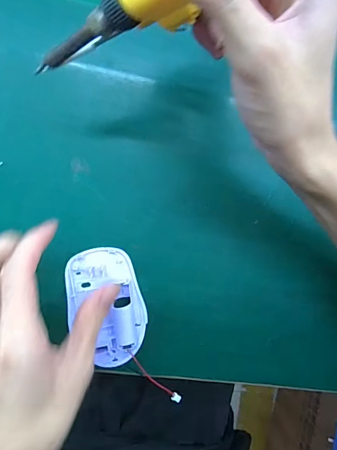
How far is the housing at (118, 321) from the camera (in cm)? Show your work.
Edges: (84, 250), (121, 366)
Real size ~ 10.1 cm
Size in pixels = sqrt((121 - 84)**2 + (366 - 250)**2) = 122 px
Focal length ~ 350 px
Depth = focal length * real size / size in pixels = 350 * 10.1 / 122 = 29.0 cm
